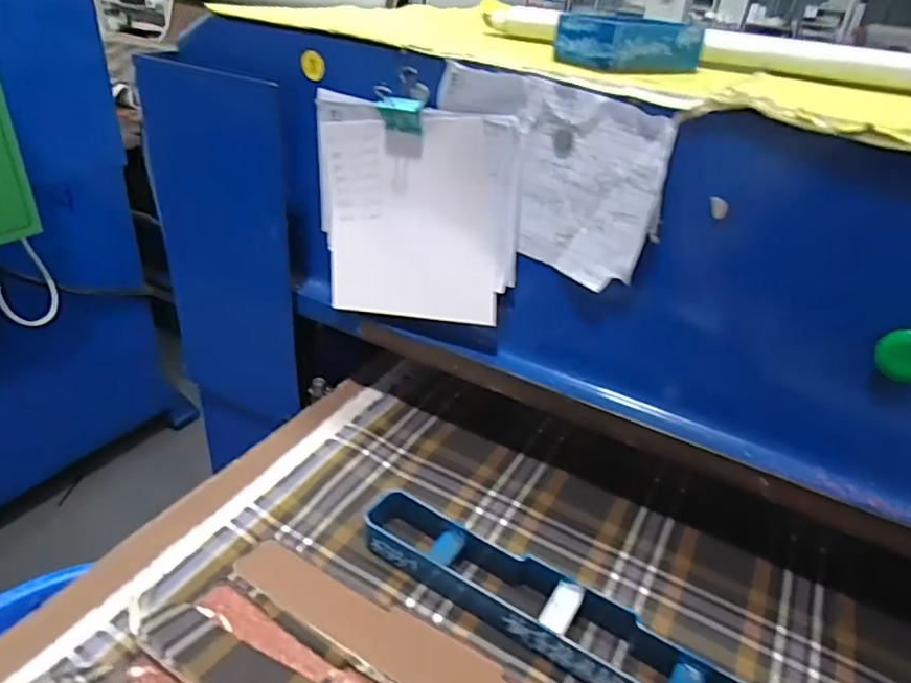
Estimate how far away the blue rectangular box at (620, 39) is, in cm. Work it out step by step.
Edges: (554, 36), (701, 51)
Physical size ≈ 12.1 cm
Size in the image = sqrt((701 - 554)^2 + (51 - 36)^2) = 148 px
Focal length ≈ 620 px
Depth = focal length * physical size / size in the image = 620 * 12.1 / 148 = 50.7 cm
